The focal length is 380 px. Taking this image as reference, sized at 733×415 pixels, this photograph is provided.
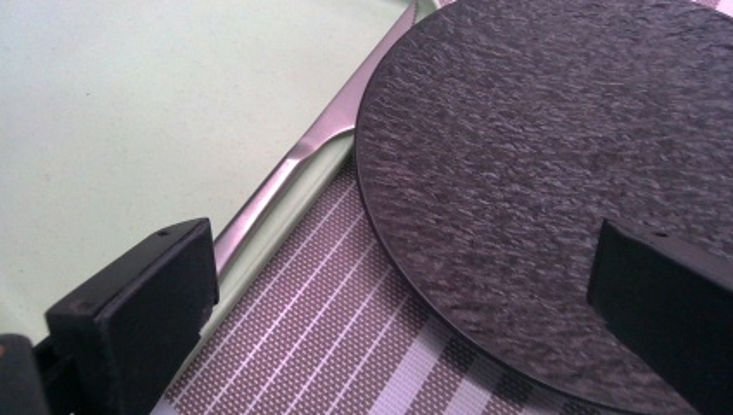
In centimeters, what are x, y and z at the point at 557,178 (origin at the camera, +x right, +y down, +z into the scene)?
(8.6, -1.3, 16.8)

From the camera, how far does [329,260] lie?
0.168m

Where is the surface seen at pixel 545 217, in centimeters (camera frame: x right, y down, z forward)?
(7.7, 0.4, 16.0)

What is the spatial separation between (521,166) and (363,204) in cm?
7.6

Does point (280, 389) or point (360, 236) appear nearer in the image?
point (280, 389)

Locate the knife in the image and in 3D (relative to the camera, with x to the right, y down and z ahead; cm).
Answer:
(337, 116), at (-1.4, -4.7, 19.4)

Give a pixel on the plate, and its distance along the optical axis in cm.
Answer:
[552,173], 16.9 cm

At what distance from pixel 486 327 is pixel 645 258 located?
6.8cm

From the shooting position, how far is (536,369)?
12.5 cm

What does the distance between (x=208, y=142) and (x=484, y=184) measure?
0.141 meters

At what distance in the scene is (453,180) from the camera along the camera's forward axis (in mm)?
166

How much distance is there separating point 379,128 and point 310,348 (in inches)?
3.90

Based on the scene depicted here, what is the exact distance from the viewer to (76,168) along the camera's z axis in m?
0.194

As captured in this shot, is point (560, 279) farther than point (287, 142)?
No

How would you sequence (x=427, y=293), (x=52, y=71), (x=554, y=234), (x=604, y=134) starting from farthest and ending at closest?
1. (x=52, y=71)
2. (x=604, y=134)
3. (x=554, y=234)
4. (x=427, y=293)

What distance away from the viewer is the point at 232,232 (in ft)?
0.555

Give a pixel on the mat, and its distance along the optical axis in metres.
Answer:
[329, 344], 0.152 metres

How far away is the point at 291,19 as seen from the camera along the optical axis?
0.234 m

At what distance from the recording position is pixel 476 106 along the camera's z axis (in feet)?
0.601

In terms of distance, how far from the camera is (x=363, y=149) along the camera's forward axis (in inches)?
6.48
